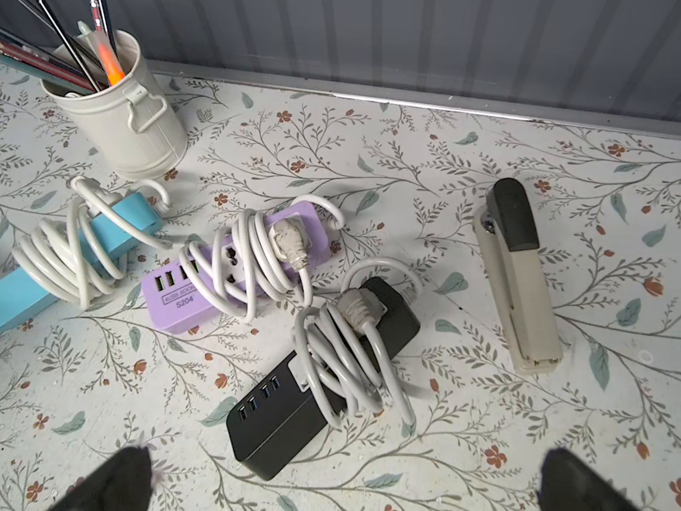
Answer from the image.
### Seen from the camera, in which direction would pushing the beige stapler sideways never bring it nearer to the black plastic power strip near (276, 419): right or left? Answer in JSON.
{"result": "right"}

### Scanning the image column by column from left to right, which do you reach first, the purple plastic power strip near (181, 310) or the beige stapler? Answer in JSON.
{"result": "the purple plastic power strip"}

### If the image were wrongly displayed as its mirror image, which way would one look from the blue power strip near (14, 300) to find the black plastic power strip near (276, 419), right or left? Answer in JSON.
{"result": "left"}

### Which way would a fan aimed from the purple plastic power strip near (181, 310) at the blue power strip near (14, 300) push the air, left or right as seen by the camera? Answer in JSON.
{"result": "left"}

